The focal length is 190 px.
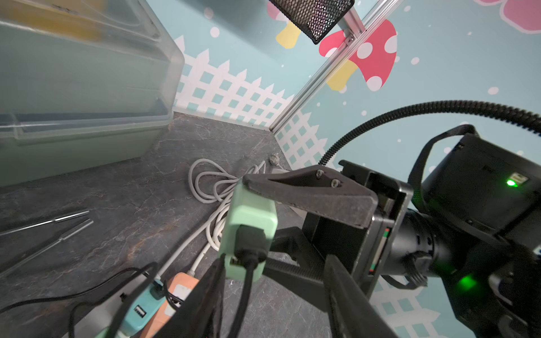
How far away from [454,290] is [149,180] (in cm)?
42.3

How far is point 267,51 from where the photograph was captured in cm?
53.0

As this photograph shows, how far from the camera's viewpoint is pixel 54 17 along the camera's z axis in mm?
153

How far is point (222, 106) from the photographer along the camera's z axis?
619 millimetres

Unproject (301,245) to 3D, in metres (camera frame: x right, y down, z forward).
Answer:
(0.024, 0.063, 0.157)

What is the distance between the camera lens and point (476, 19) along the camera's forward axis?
17.52 inches

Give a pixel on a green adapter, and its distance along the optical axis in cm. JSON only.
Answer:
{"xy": [247, 216], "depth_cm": 10.0}

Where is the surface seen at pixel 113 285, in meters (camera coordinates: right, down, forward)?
(-0.204, 0.146, 0.241)

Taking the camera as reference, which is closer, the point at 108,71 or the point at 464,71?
the point at 108,71

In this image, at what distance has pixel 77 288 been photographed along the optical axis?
0.726 feet

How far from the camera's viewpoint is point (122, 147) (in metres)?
0.291

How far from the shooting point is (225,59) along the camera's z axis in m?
0.494

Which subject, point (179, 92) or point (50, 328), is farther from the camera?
point (179, 92)

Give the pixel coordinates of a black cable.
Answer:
(247, 293)

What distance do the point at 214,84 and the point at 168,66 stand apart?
30.8cm

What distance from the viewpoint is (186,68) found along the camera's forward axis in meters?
0.463

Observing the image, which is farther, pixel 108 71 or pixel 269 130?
pixel 269 130

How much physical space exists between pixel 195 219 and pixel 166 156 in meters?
0.140

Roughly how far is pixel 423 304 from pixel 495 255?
52.6 centimetres
